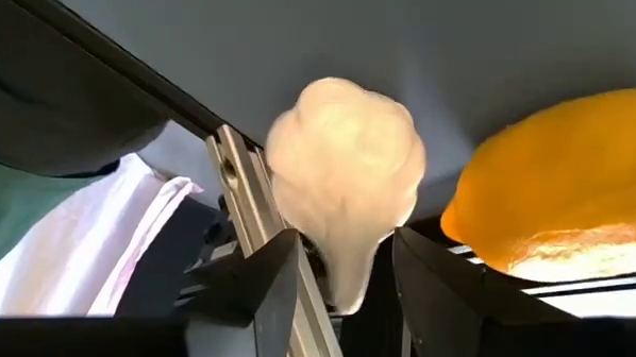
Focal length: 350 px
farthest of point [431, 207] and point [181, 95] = point [431, 207]
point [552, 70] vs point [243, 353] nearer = point [243, 353]
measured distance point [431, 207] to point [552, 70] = 92 mm
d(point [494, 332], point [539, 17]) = 89 mm
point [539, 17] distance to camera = 99 mm
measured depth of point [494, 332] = 60 mm
